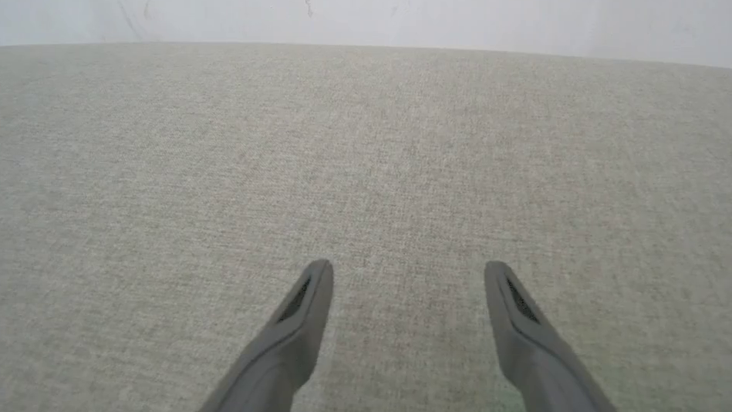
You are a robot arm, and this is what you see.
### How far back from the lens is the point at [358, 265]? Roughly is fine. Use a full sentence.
The camera is separated from the point at [358, 265] by 5 in.

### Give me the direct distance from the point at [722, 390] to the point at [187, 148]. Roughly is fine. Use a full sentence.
The actual distance between the point at [722, 390] and the point at [187, 148] is close to 8 in.

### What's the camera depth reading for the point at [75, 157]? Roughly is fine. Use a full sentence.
Relative to the camera, the point at [75, 157] sits at a depth of 7 in.

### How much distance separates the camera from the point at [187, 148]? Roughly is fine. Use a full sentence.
From the lens, the point at [187, 148] is about 7 in away.

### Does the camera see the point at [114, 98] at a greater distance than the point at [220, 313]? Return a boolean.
true

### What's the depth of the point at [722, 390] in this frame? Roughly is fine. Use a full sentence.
The camera is separated from the point at [722, 390] by 3 in.

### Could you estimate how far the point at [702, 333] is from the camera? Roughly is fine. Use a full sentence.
The depth of the point at [702, 333] is 4 in.

